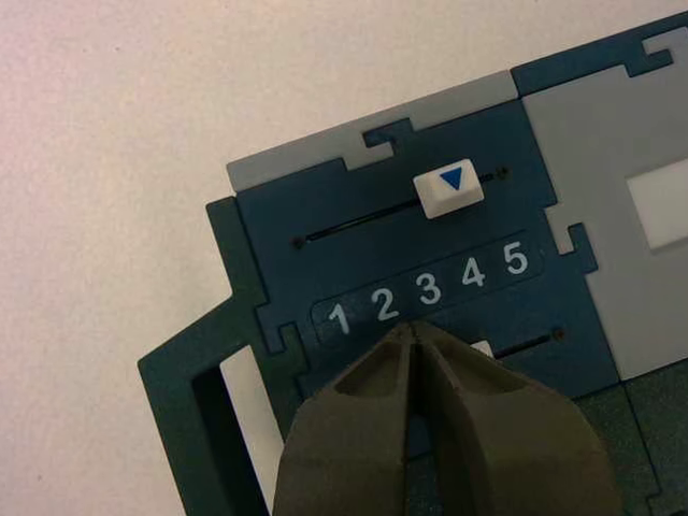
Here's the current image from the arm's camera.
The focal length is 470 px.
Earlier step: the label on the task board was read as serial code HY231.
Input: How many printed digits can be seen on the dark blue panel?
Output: Five digits
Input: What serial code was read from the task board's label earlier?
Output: The serial code read earlier was HY231.
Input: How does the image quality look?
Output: Slightly soft and grainy
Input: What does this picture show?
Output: A dark gripper reaches over a blue panel with sliders and the numbers 1 to 5, set among interlocking grey and dark green pieces on a pale surface.
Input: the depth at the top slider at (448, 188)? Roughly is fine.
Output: 13 centimeters
